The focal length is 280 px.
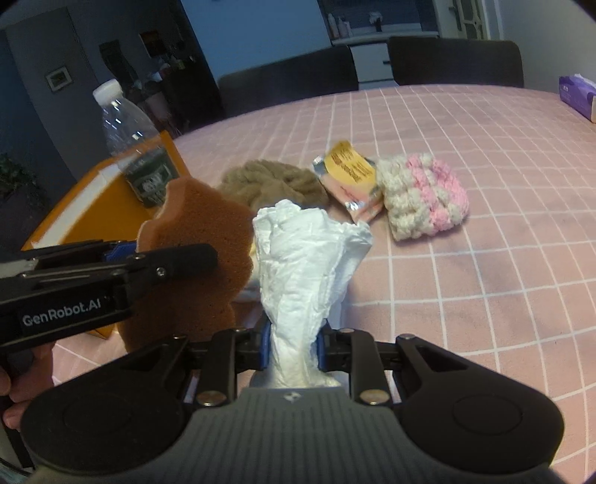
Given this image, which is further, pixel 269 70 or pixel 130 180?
pixel 269 70

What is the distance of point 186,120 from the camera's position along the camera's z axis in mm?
2676

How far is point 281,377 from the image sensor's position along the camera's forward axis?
10.0 centimetres

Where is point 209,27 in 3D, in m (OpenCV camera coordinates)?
(-0.609, -1.617, 1.440)

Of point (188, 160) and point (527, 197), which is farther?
point (188, 160)

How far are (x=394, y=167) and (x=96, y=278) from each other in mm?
265

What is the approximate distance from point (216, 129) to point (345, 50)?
1.386 feet

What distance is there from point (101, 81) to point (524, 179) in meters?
3.059

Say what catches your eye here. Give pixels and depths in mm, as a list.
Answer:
- desk [484, 186]: 266 mm
- foil snack packet [350, 175]: 305 mm
- orange box [93, 212]: 265 mm
- crumpled white tissue wad [306, 261]: 126 mm

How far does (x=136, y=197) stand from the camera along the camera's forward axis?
1.090 ft

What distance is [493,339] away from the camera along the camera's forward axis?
16.2 centimetres

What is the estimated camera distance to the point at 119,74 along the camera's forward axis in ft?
6.525

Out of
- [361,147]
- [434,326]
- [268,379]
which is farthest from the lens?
[361,147]

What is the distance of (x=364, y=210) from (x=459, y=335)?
15.7cm

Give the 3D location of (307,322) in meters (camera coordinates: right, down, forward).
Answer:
(0.005, 0.029, 0.111)

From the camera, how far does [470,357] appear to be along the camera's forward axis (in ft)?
0.528

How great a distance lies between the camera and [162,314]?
0.495 ft

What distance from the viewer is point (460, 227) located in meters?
0.241
